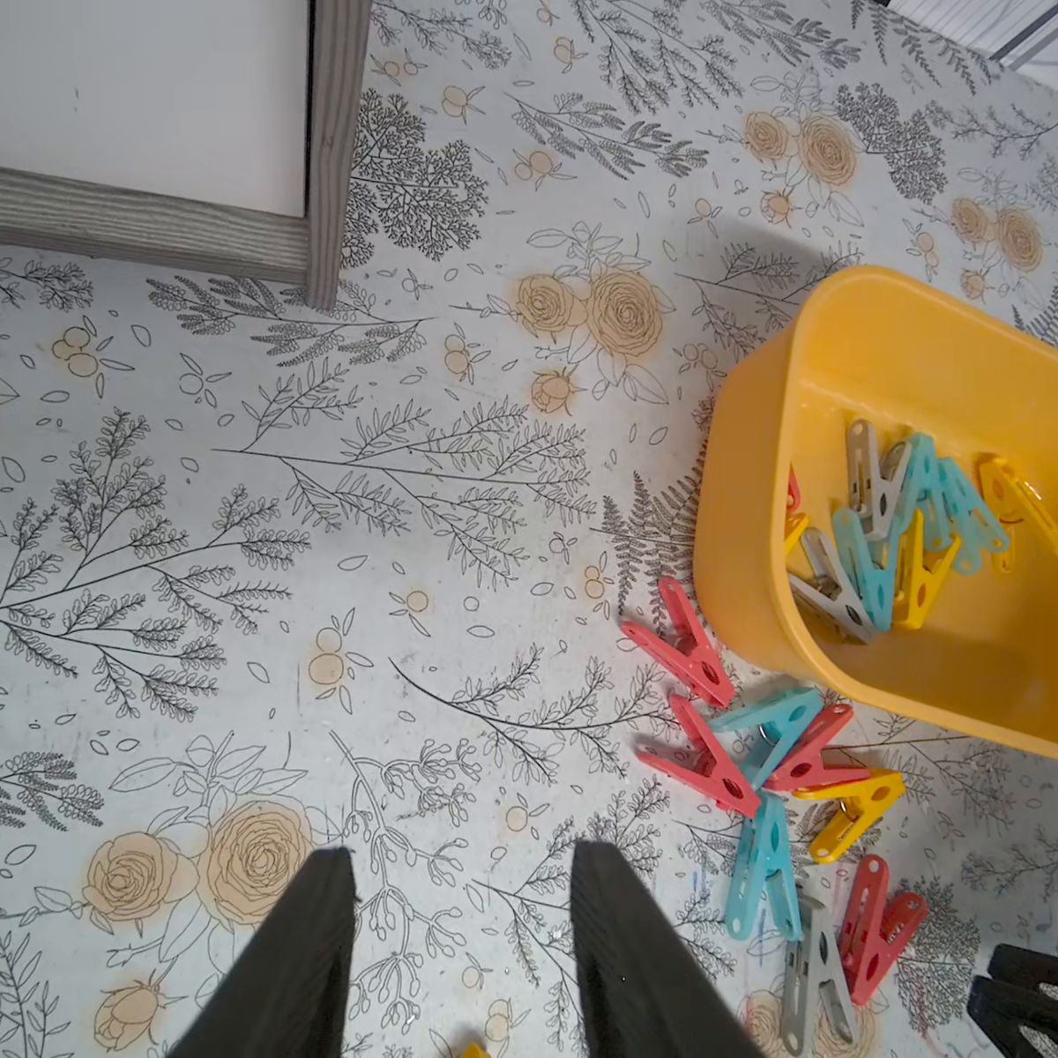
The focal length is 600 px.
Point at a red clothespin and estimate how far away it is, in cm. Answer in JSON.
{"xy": [876, 935], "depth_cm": 25.9}
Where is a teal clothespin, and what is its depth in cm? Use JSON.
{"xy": [764, 868], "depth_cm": 24.6}
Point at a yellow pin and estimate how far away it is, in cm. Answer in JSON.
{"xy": [864, 799], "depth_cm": 26.5}
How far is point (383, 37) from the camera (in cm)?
26.1
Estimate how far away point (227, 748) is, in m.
0.209
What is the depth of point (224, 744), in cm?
20.9
